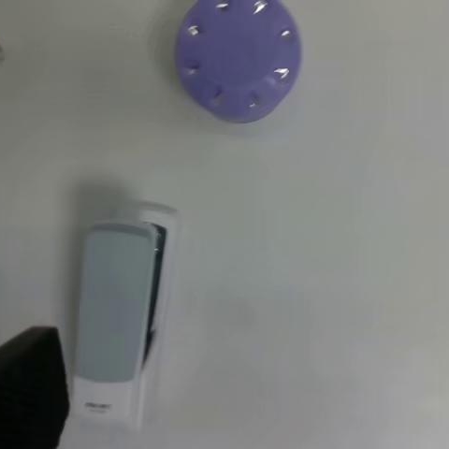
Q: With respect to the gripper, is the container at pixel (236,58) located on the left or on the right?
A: left
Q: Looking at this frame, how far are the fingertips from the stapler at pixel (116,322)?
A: 226 mm
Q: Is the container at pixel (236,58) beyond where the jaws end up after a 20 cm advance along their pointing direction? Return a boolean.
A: true
